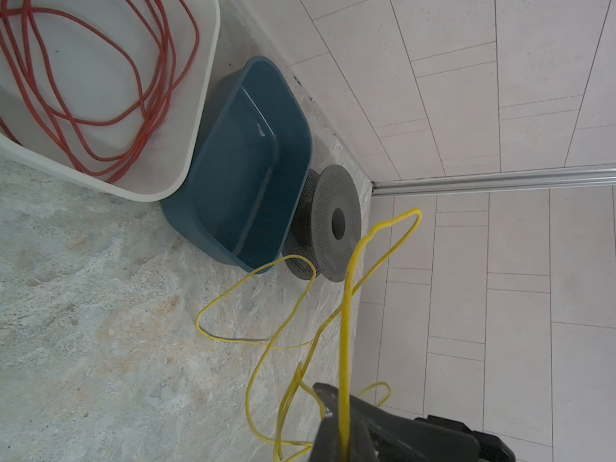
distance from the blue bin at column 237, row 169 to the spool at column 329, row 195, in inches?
6.6 inches
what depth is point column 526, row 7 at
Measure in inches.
17.0 inches
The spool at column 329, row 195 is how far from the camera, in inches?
22.6 inches
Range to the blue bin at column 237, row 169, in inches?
18.9 inches
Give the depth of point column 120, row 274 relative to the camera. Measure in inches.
13.6 inches
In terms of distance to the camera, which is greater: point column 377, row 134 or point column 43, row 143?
point column 377, row 134
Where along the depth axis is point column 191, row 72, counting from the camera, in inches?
14.3 inches
